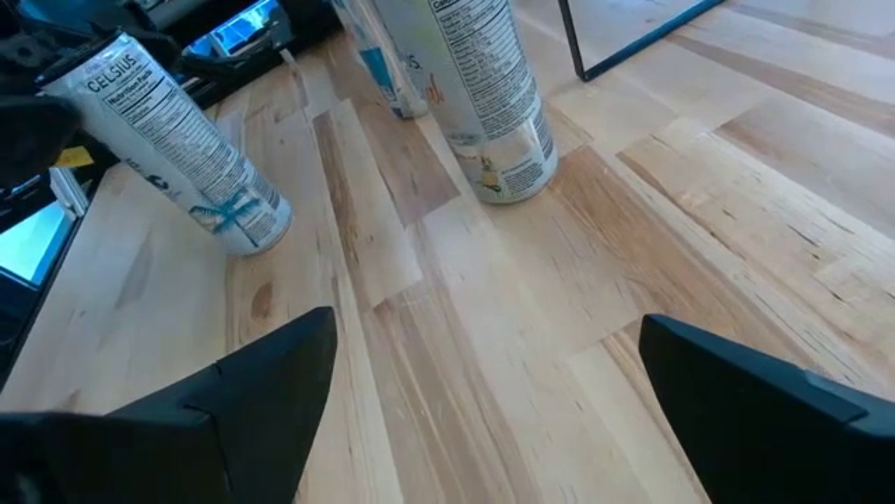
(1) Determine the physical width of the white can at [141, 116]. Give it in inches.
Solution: Just about 2.1 inches.
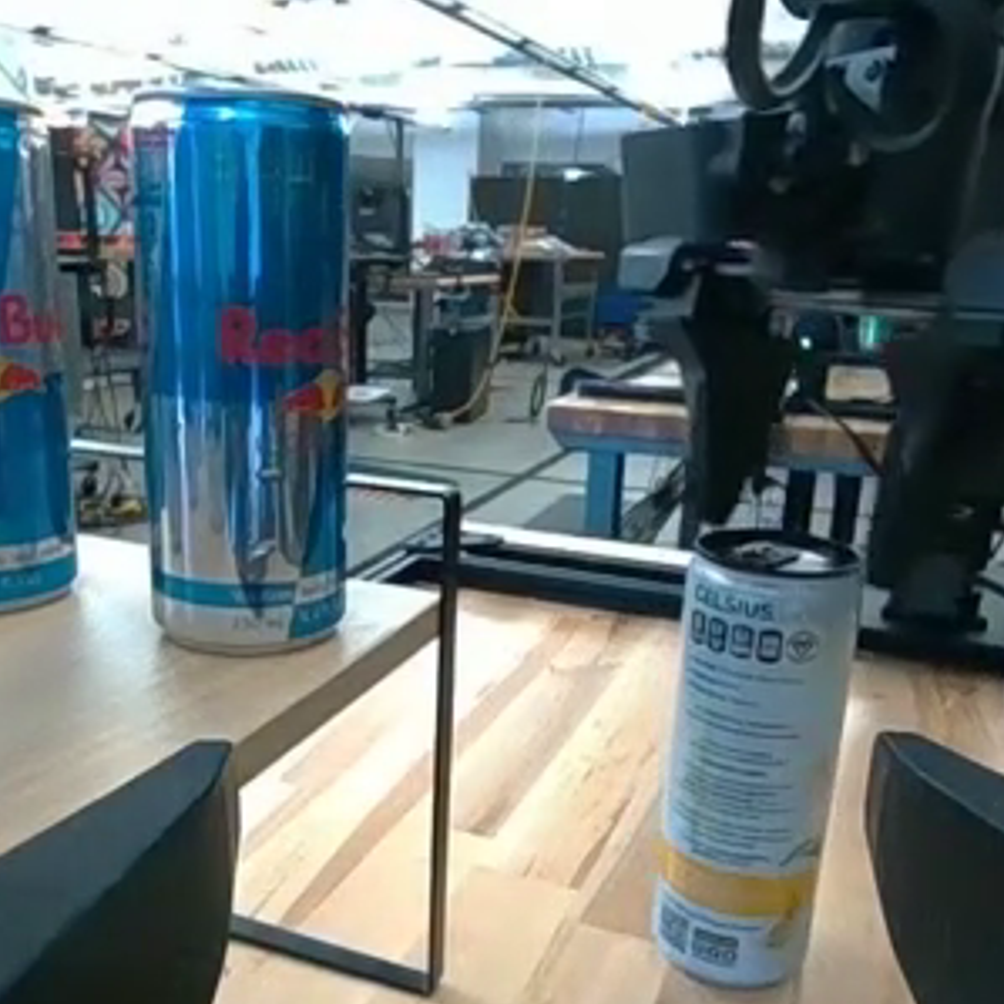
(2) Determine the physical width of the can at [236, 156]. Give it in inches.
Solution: Just about 2.0 inches.
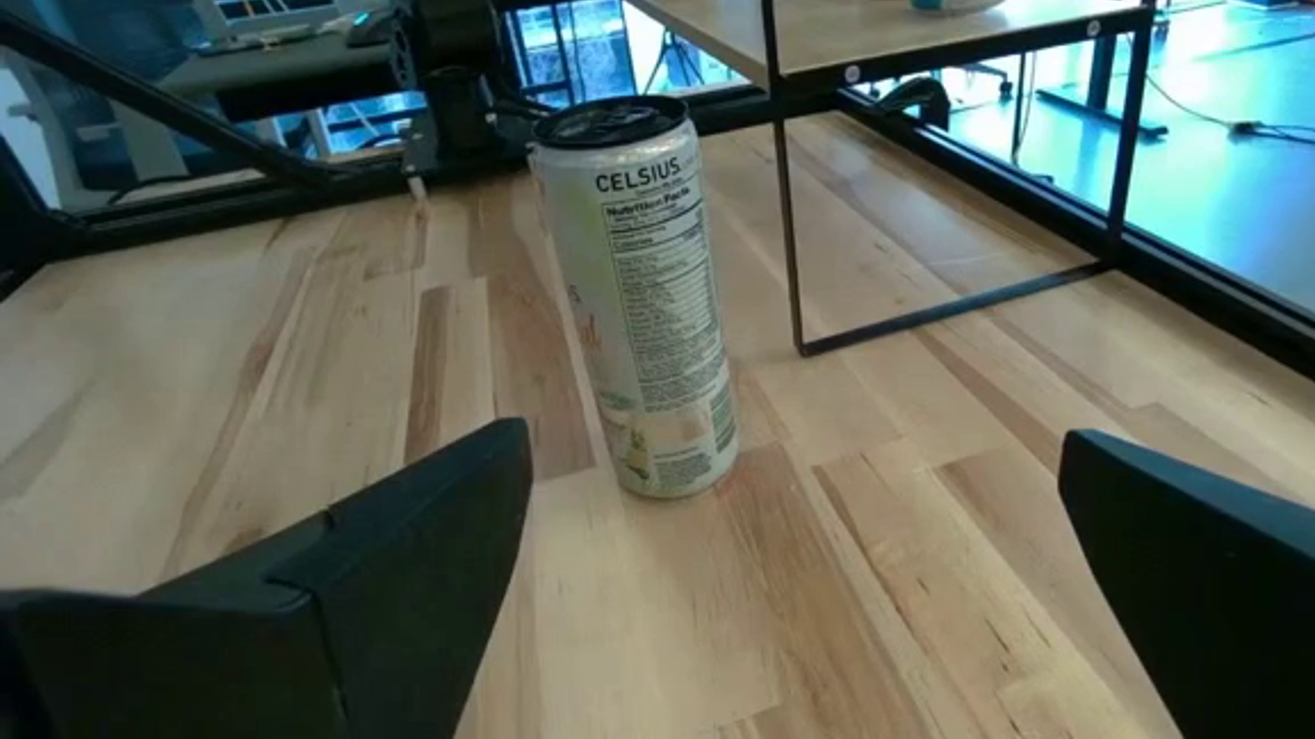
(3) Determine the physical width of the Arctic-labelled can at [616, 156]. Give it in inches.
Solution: Just about 2.1 inches.
